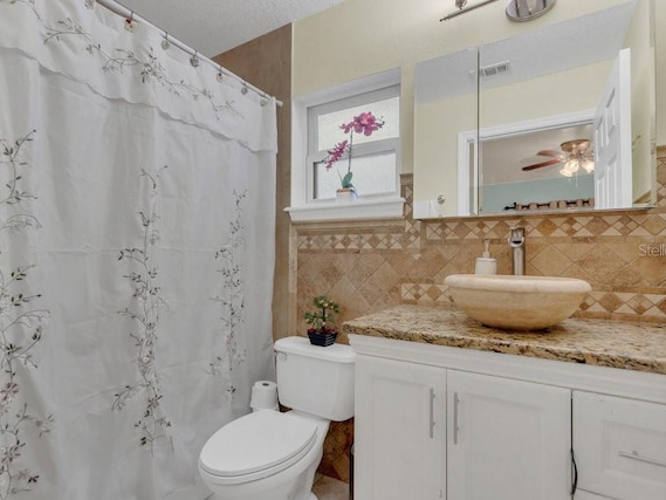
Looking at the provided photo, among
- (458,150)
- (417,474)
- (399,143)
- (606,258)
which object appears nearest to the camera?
(417,474)

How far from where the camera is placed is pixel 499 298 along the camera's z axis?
0.97 m

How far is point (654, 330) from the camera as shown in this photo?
1056 millimetres

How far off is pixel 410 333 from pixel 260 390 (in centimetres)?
102

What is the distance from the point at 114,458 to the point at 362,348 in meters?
1.01

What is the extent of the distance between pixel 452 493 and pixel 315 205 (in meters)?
1.37

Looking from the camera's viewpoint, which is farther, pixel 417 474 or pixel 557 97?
pixel 557 97

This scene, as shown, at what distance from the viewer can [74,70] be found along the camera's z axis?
46.0 inches

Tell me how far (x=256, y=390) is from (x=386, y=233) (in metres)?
1.00

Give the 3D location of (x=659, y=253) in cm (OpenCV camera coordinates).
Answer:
(109, 1, 117)

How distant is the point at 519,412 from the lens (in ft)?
2.96

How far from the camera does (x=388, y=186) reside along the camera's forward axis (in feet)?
6.13

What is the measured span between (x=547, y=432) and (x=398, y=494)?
486mm

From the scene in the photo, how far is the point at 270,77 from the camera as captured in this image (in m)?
2.06

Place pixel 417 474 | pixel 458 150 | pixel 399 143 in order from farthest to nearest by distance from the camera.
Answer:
1. pixel 399 143
2. pixel 458 150
3. pixel 417 474

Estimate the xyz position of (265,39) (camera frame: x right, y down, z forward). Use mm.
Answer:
(-400, -1240, 2065)

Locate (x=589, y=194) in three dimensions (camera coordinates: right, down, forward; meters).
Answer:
(0.91, -0.20, 1.24)

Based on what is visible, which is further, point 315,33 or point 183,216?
point 315,33

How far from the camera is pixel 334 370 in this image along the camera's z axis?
1493 mm

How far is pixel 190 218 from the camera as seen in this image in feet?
5.07

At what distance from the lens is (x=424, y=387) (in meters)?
1.03

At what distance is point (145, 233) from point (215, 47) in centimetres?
143

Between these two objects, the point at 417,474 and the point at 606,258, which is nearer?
the point at 417,474
